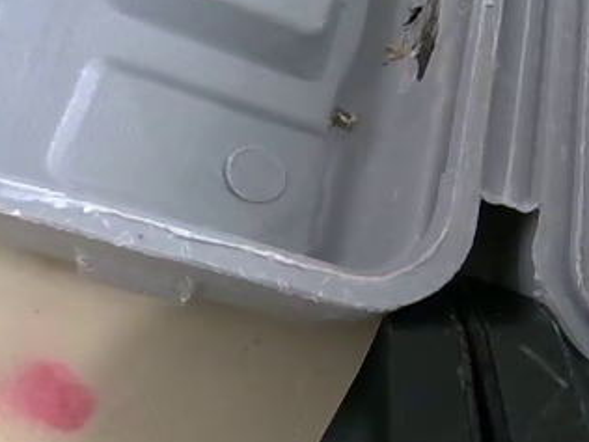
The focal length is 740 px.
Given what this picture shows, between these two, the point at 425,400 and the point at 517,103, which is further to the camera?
the point at 517,103

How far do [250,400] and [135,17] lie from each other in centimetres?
5.8

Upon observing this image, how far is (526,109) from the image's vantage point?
0.088 m

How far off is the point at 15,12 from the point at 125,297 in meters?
0.044

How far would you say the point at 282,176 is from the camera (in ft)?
0.348

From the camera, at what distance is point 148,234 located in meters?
0.079

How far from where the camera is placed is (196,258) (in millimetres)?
79

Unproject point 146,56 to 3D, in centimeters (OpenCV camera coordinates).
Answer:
(-2.1, -2.4, 10.9)

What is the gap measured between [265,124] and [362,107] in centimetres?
1.5

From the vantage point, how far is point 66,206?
3.13 inches

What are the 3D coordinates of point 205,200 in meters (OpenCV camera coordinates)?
(-0.012, -0.003, 0.104)

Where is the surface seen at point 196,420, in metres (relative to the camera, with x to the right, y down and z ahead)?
(-0.013, 0.026, 0.098)

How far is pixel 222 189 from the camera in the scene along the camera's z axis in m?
0.105

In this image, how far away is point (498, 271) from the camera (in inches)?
3.36

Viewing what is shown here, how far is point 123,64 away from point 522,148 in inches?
2.28

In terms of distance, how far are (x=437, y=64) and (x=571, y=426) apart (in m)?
0.052

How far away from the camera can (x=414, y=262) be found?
0.256ft

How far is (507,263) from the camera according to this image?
8.4 centimetres

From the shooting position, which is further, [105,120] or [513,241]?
[105,120]

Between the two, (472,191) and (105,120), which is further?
(105,120)
